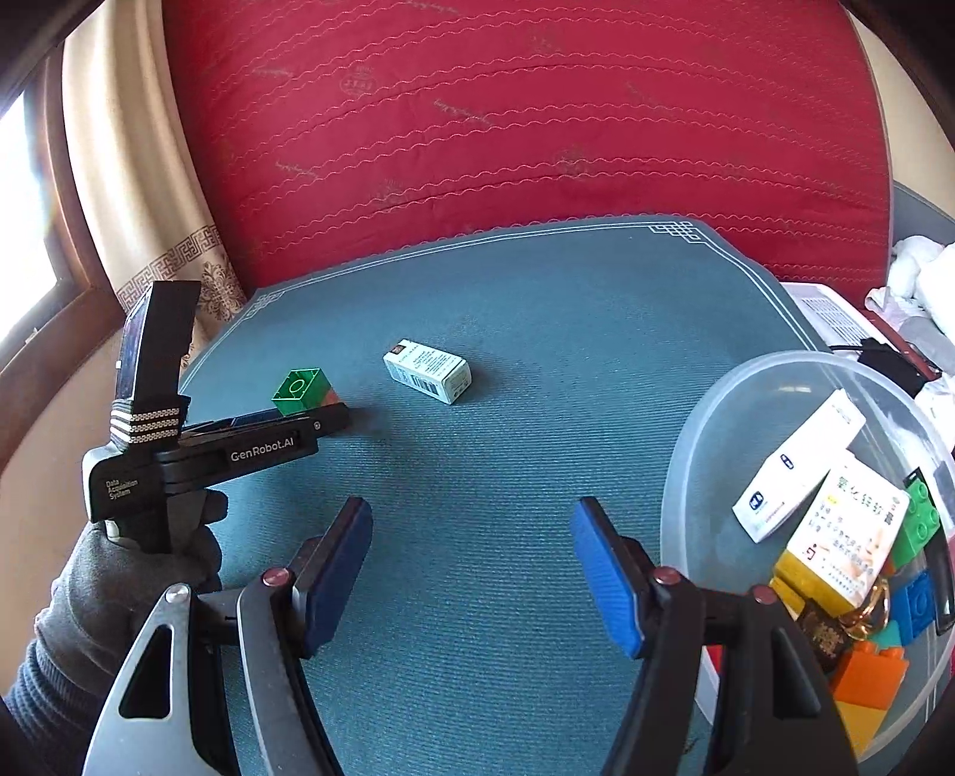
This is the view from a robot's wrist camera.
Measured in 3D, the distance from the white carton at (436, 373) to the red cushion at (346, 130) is 533 mm.
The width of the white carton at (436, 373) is 31 mm.
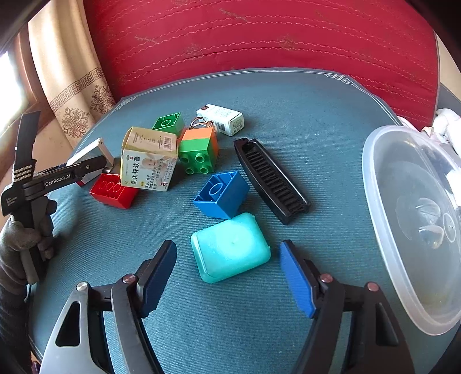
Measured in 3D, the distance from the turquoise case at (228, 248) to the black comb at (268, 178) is 68 mm.
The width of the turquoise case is 47 mm.
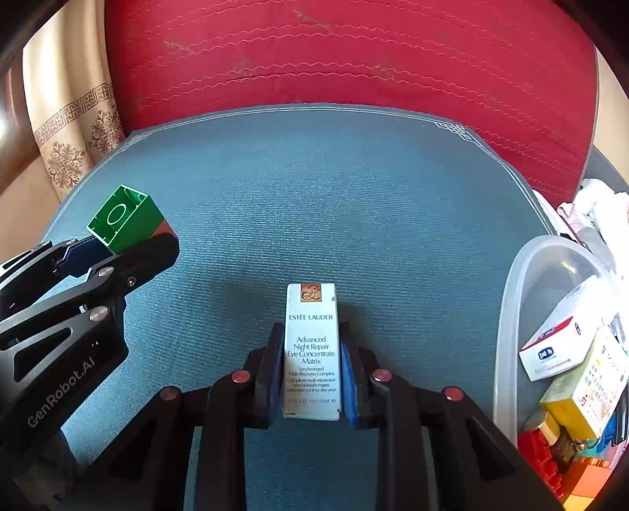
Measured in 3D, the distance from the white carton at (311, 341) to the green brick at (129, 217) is 100 mm.
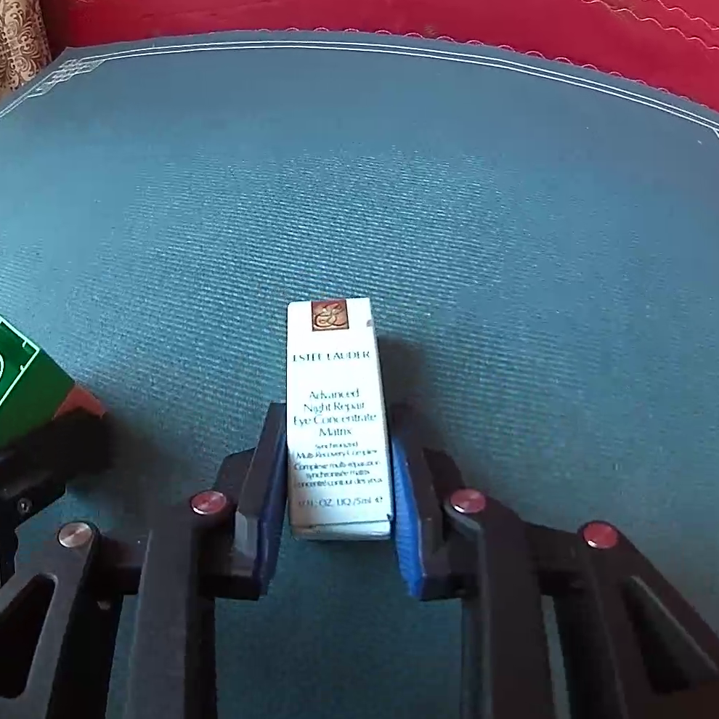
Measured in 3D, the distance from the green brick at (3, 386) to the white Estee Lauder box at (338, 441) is 90 mm.
